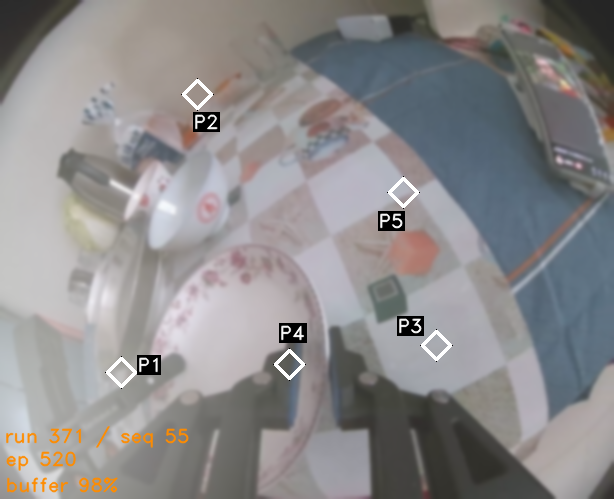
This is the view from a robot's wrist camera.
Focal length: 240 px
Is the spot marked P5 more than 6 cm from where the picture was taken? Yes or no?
Yes.
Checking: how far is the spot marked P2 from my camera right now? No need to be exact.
Close to 39 cm.
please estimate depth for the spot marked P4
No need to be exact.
9 cm.
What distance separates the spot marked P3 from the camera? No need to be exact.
Roughly 11 cm.
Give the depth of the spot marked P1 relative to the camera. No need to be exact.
Somewhere near 29 cm.
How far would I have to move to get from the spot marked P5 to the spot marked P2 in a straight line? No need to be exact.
It comes to 56 cm.
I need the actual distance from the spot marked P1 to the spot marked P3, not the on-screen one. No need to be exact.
They're about 46 cm apart.
